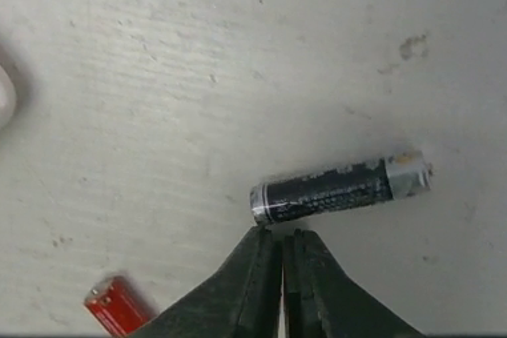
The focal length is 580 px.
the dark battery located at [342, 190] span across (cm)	1.0
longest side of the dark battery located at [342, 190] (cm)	4.4
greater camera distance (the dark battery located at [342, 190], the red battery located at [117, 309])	red battery
